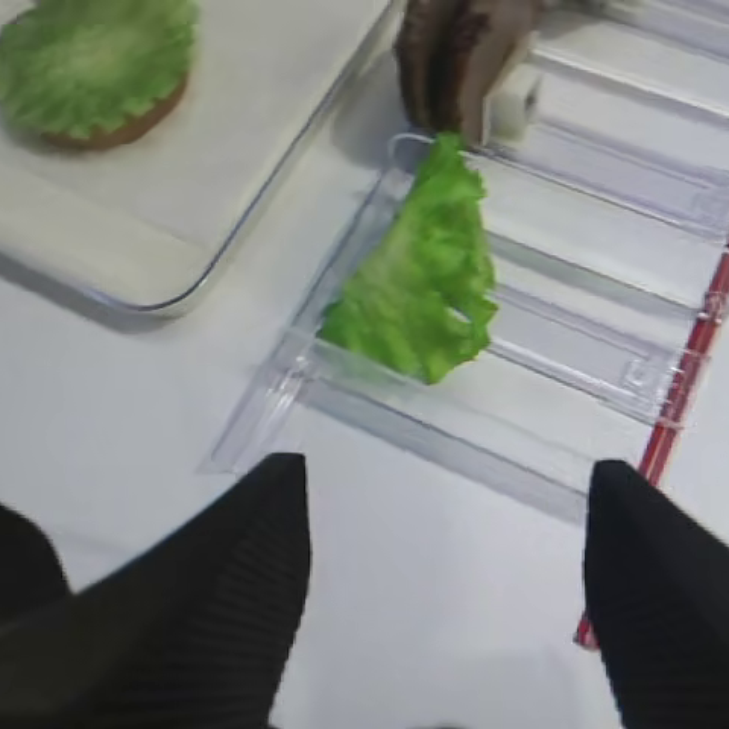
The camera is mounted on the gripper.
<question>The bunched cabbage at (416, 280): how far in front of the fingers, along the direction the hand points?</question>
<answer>The along-axis distance from the fingertips to the bunched cabbage at (416, 280) works out to 18.3 centimeters.</answer>
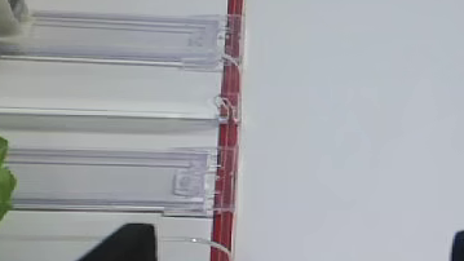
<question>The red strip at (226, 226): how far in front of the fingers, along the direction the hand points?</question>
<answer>The along-axis distance from the fingertips to the red strip at (226, 226) works out to 17.2 centimeters.</answer>
